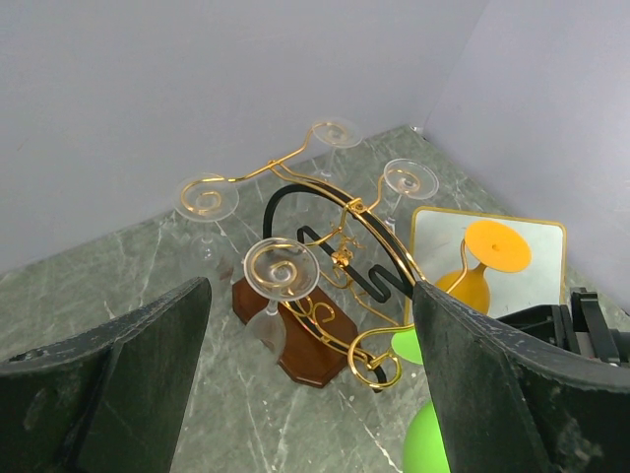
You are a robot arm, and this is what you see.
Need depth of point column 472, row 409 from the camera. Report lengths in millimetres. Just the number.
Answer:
92
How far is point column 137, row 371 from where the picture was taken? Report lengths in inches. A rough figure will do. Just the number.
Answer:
4
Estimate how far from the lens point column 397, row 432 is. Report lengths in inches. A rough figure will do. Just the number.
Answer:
22
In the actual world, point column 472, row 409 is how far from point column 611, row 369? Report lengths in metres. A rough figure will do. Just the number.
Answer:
0.03
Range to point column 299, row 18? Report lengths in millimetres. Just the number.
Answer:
572
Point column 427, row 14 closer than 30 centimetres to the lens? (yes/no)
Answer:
no
